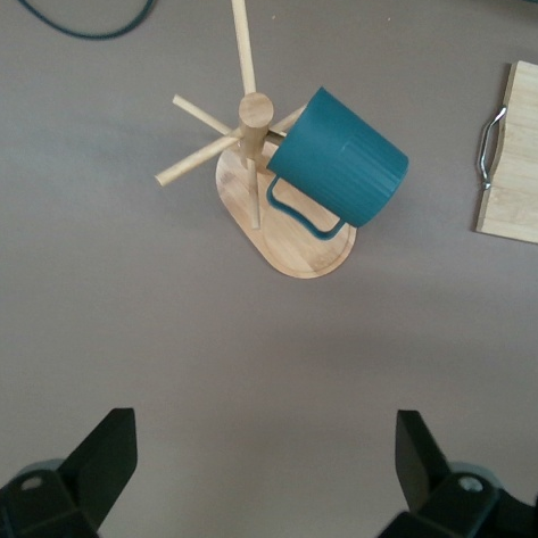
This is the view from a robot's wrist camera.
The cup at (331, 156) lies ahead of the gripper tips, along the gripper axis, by 18 centimeters.
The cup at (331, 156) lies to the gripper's right.
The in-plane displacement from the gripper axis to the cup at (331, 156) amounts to 4 centimeters right and 13 centimeters up.
